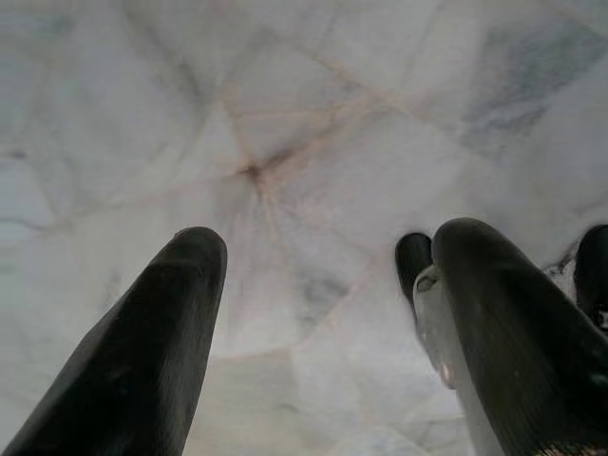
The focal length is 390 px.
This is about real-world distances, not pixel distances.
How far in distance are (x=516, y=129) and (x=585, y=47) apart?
158 mm

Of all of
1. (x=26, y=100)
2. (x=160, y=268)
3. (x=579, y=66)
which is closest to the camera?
(x=160, y=268)

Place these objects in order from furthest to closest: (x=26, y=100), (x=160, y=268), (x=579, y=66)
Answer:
(x=26, y=100) → (x=579, y=66) → (x=160, y=268)

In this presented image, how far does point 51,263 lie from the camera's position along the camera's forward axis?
31.43 inches

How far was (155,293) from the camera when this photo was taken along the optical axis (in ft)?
0.224

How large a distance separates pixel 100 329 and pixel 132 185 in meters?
0.717

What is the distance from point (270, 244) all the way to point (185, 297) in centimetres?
59.8

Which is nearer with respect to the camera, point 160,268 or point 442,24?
point 160,268

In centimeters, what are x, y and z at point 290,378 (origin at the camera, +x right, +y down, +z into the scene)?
(-2.7, 26.3, 67.3)

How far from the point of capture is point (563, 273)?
0.585 m

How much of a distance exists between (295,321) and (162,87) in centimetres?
47.9

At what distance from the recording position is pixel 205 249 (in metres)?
0.088

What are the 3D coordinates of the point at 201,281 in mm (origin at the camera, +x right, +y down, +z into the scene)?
(-21, 11, 78)

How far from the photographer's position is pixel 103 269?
2.461 feet

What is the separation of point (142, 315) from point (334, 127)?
2.010 feet

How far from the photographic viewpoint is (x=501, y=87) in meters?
0.609

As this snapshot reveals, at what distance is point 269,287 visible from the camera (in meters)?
0.670

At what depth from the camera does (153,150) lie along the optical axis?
0.698m

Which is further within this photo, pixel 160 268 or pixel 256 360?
pixel 256 360

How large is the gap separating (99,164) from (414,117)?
1.930ft

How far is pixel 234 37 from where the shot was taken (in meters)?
0.665

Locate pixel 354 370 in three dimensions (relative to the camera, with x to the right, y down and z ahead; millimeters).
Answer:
(84, 244, 658)

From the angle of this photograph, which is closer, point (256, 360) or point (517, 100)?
point (517, 100)
